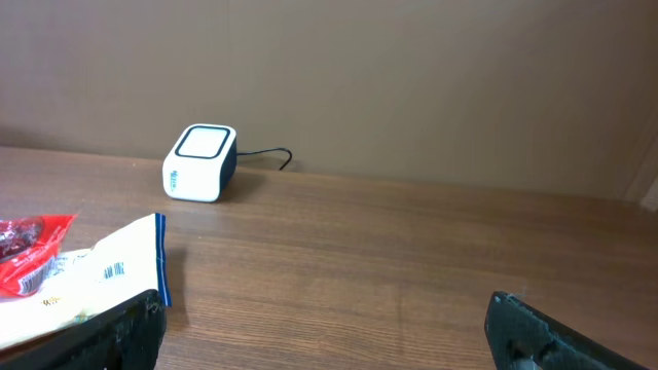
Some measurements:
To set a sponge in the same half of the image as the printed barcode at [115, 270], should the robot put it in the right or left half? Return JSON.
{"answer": "left"}
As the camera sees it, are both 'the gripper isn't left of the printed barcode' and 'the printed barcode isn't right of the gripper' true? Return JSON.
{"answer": "yes"}
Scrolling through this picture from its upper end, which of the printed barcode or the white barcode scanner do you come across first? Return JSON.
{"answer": "the white barcode scanner"}
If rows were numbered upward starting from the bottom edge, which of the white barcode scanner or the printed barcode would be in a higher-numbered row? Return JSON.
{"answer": "the white barcode scanner"}
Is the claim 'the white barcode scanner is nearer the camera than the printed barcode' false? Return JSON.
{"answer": "yes"}
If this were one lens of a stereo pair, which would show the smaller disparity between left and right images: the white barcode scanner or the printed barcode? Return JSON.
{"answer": "the white barcode scanner"}
